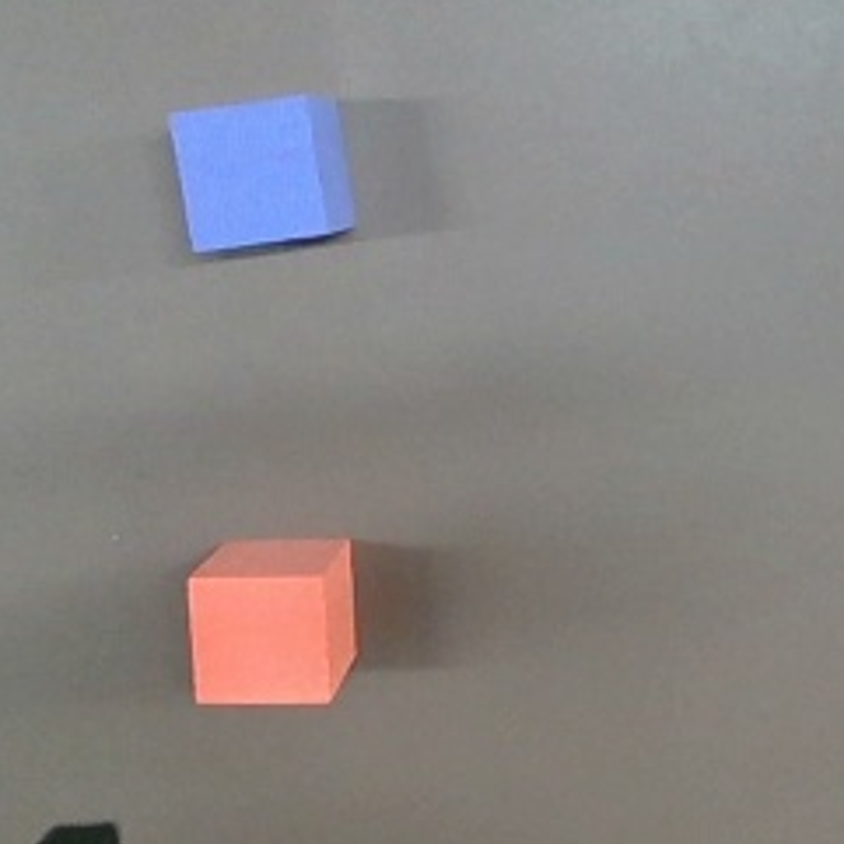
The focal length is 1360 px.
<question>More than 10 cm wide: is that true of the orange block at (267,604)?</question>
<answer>No.</answer>
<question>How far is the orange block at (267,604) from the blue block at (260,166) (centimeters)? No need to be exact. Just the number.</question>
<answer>20</answer>
